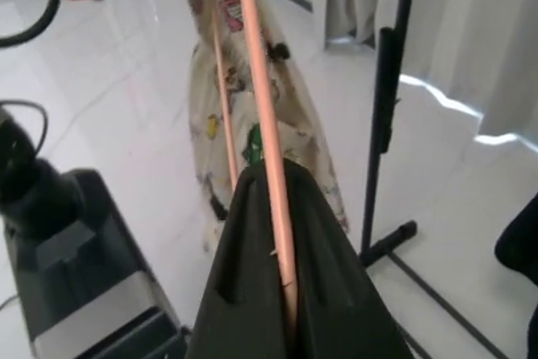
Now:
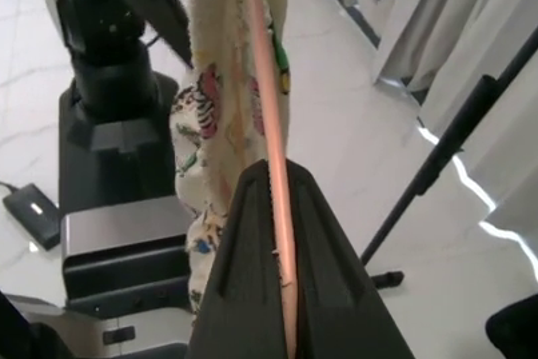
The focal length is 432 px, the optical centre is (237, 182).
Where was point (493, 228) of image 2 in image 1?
[489, 138]
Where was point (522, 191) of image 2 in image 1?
[499, 92]
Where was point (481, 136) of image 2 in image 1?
[443, 55]
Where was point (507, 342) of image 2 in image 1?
[520, 261]
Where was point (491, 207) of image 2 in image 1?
[479, 118]
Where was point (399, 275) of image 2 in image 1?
[412, 225]
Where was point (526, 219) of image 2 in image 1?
[516, 117]
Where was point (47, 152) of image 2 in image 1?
hidden
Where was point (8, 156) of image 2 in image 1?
hidden
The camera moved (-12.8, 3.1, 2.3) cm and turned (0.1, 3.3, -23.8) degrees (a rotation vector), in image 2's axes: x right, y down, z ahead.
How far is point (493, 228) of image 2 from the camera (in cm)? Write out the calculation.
Match in image 1: (489, 138)
Lens distortion: small
With the camera's turn undone = (489, 138) rotated by (-0.1, -3.3, 23.8) degrees = (454, 237)
Disparity in x = 454 - 493 = -39 px
Pixels from centre = 454 - 237 = 217 px
Depth = (focal length * move right - pixels from centre * move ahead) / disparity = (432 * (-12.8) - 217 * 2.3) / (-39) = (-5529.6 - 499.1) / (-39) = -6028.7 / (-39) = 154.6 cm
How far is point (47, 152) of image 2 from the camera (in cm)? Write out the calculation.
Match in image 1: hidden, so can't triangulate
Depth by eye: about 138.0 cm
